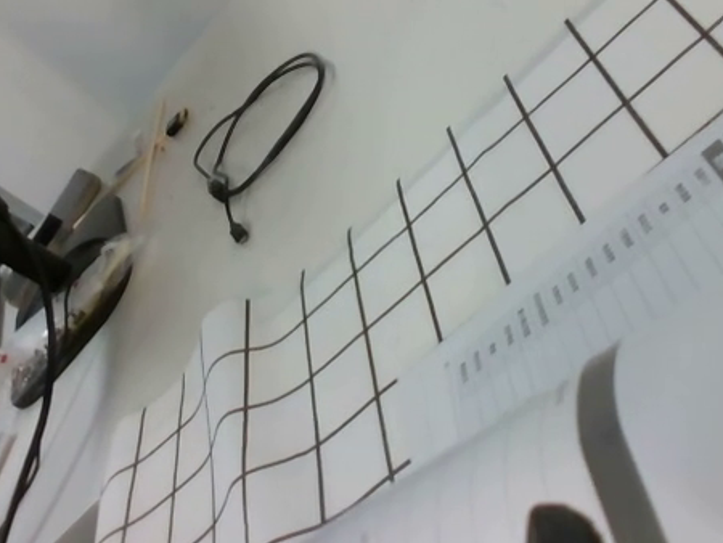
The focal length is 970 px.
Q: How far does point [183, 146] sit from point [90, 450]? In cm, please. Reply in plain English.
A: Estimated: 27.6 centimeters.
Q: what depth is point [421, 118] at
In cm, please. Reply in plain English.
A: Close to 49.4 centimeters.
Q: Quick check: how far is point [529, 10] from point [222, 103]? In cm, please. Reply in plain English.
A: I get 33.4 centimeters.
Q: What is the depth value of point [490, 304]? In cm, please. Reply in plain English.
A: It's 36.0 centimeters away.
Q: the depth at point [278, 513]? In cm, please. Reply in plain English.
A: I'd estimate 39.2 centimeters.
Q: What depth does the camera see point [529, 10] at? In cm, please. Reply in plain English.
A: That's 47.1 centimeters.
